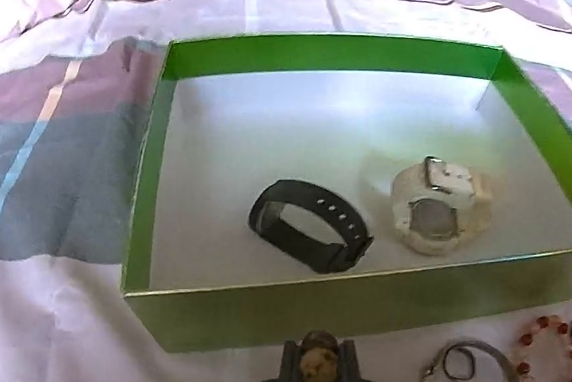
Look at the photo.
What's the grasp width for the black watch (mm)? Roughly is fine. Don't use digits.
sixty-six millimetres
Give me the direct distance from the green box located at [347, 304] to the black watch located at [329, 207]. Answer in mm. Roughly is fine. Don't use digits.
fifty-three millimetres
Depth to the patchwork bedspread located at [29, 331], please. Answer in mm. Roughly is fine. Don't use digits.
two hundred one millimetres
